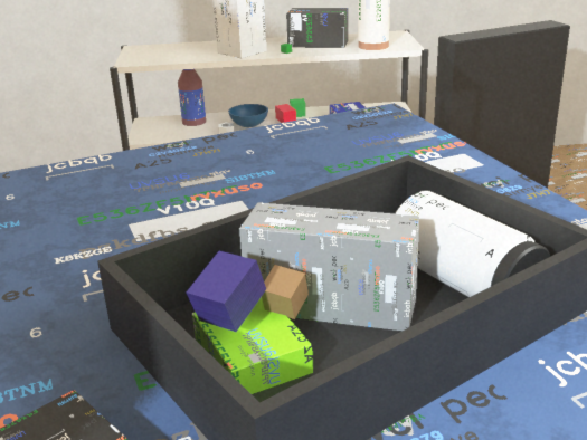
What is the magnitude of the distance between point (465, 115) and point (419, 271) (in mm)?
1559

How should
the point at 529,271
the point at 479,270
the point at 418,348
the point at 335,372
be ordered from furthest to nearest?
the point at 479,270 > the point at 529,271 > the point at 418,348 > the point at 335,372

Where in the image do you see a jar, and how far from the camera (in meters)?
[467, 245], 0.673 meters

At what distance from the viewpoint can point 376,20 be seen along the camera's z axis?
1.520 meters

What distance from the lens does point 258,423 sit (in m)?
0.473

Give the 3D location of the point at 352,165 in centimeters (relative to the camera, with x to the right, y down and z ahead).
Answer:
(8.2, -7.5, 102.0)

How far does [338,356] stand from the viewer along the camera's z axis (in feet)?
2.091

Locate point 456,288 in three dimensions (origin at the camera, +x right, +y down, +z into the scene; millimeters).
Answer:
(156, 66, 698)

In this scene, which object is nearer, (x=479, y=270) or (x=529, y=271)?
(x=529, y=271)

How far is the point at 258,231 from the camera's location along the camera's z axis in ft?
2.158

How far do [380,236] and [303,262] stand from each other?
75 millimetres

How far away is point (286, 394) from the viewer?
48.8 cm

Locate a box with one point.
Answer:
[258,348]

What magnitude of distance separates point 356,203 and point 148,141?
0.888m

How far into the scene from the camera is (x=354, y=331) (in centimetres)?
67.0

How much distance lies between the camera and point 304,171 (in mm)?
1009

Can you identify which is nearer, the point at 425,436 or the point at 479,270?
the point at 425,436

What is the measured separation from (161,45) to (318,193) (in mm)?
1007

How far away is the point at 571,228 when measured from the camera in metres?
0.678

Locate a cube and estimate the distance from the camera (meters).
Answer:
(284, 292), 0.627 meters
